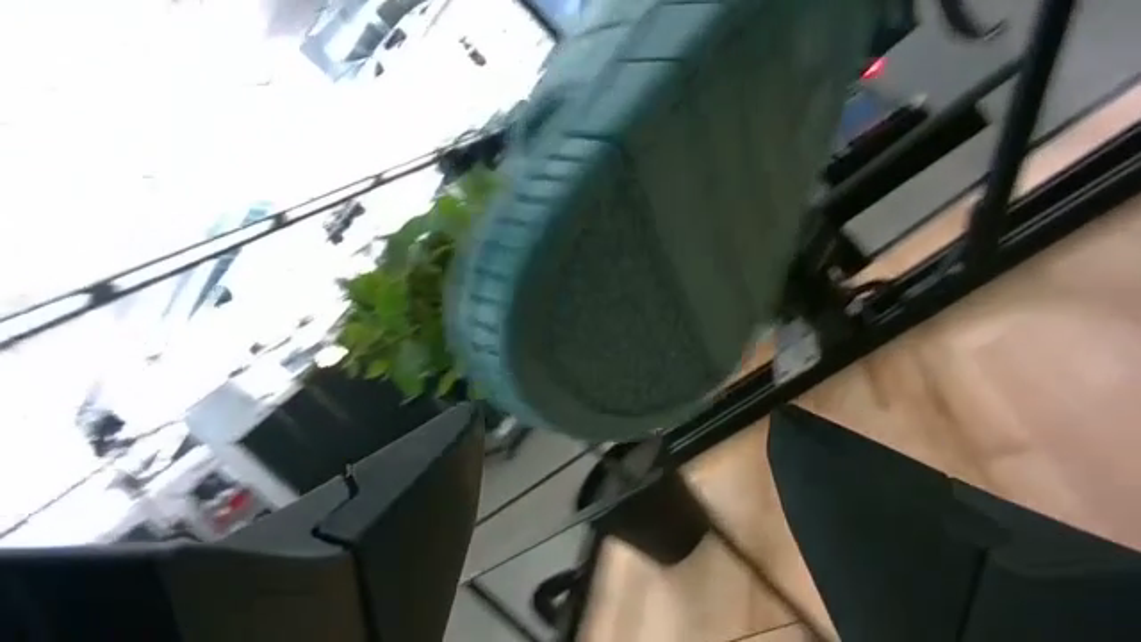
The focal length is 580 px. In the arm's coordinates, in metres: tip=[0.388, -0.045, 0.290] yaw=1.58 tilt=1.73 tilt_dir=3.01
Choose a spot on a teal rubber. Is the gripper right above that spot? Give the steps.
Teal rubber: pixel (615, 295)
Where the gripper would land: (629, 427)
Error right in the picture ≈ 0.014 m (measured in the arm's xy plane; from this camera angle, the point appears left of the landing spot)
Error up in the picture ≈ 0.017 m
Picture right, in the arm's axes = (cos(yaw), sin(yaw)) = (cos(1.58), sin(1.58)) = (-0.009, 1.000)
Picture up, in the arm's axes = (-sin(yaw), cos(yaw)) = (-1.000, -0.009)
Move = error right × picture right + error up × picture up = 0.014 × (-0.009, 1.000) + 0.017 × (-1.000, -0.009) = (-0.017, 0.014) m
Goal = tip + move = (0.388, -0.045) + (-0.017, 0.014) = (0.371, -0.031) m
Length of the move = √((-0.017)² + 0.014²) = 0.022 m
Lined up (within 0.02 m)? 0.022 ≥ 0.02, so no
